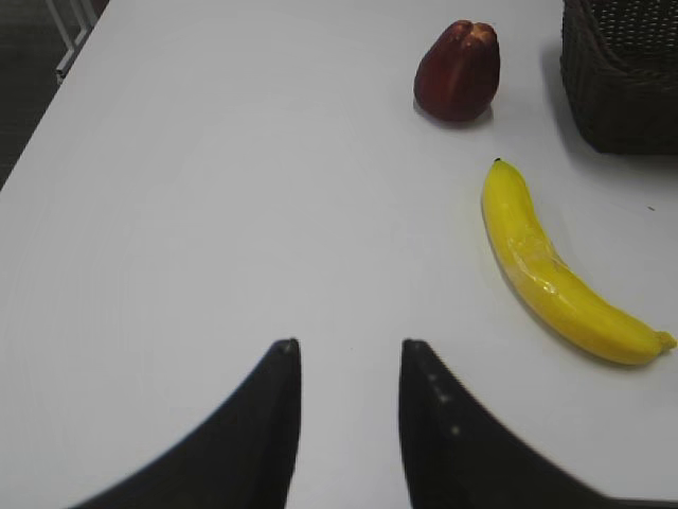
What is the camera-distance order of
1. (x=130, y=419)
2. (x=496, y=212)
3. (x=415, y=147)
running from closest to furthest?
(x=130, y=419), (x=496, y=212), (x=415, y=147)

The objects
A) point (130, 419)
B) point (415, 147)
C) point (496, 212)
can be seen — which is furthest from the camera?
point (415, 147)

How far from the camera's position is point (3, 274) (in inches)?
15.25

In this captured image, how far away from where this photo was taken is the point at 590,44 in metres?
0.425

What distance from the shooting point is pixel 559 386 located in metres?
0.332

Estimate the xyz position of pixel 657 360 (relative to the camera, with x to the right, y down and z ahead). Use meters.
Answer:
(0.209, 0.081, 0.346)

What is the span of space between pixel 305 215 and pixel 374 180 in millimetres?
70

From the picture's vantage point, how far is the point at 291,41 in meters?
0.577

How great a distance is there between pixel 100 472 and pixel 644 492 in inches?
12.19

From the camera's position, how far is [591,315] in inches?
12.91

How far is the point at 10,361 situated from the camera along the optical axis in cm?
34.5

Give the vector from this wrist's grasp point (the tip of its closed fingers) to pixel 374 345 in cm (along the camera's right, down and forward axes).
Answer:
(2.1, 3.7, 22.9)

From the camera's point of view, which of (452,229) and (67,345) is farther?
(452,229)

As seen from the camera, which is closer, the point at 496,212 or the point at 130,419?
the point at 130,419

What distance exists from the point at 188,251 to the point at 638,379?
0.322 metres

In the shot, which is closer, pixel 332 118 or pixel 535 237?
pixel 535 237

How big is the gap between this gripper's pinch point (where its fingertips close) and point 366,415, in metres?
0.215

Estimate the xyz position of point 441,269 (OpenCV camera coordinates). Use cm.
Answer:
(7.6, 2.4, 38.8)

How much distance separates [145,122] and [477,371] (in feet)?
1.208

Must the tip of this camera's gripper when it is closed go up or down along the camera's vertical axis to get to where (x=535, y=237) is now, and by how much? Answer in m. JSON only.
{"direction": "up", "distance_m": 0.035}

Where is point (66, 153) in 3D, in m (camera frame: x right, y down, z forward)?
(-0.242, -0.075, 0.467)

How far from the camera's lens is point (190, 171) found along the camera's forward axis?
17.81 inches

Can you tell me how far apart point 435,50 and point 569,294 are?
252 mm

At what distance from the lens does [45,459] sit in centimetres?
30.7

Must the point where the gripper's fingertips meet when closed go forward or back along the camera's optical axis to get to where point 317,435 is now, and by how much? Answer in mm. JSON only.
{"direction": "forward", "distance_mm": 195}

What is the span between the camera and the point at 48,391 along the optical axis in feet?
1.090

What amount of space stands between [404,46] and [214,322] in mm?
378
